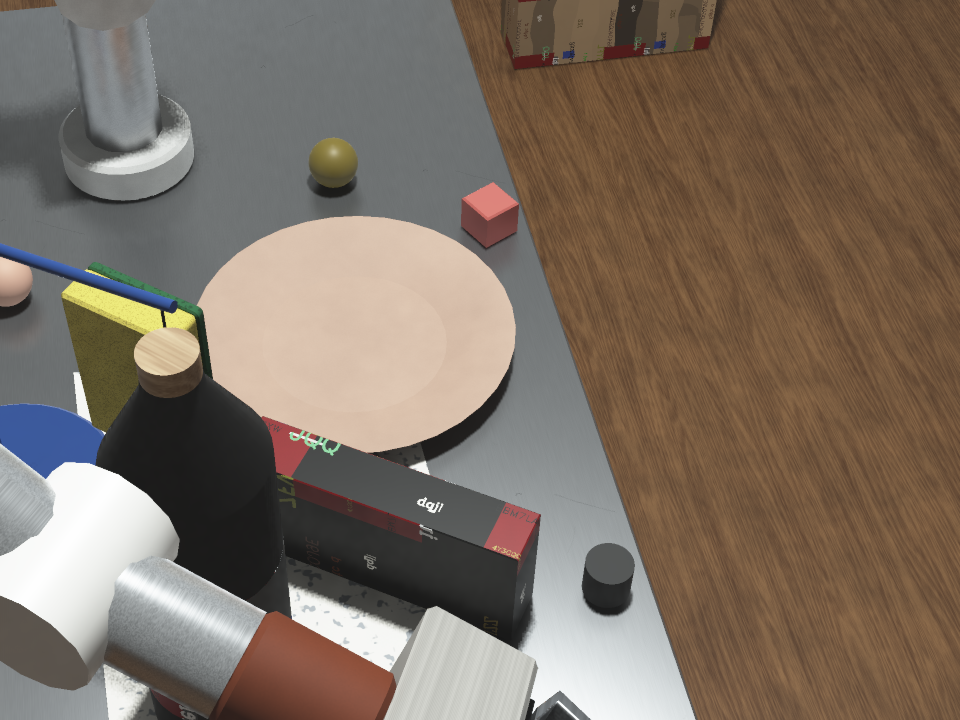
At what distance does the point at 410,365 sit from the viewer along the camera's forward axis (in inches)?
44.31

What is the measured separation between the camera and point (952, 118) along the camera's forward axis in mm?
2430

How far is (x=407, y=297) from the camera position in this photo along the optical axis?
1171mm

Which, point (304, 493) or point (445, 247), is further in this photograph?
point (445, 247)

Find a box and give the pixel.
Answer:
[404,531]

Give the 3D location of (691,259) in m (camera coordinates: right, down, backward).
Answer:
(0.300, -0.142, -2.201)

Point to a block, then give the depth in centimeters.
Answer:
[489,214], 119.6 centimeters

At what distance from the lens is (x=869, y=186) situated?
2317 millimetres

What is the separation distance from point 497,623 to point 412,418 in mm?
177

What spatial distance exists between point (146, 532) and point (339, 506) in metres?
0.385

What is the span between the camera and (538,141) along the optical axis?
7.745 ft

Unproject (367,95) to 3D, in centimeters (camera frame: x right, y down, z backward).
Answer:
(-9.7, -22.8, -133.7)

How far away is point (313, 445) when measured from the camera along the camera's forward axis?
96.5cm

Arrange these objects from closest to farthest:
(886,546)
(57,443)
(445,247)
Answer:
(57,443) → (445,247) → (886,546)

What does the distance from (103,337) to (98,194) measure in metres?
0.421

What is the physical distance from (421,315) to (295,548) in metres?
0.232

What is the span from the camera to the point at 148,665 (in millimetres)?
553

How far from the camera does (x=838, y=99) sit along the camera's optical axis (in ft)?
8.047

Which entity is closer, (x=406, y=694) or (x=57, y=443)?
(x=406, y=694)
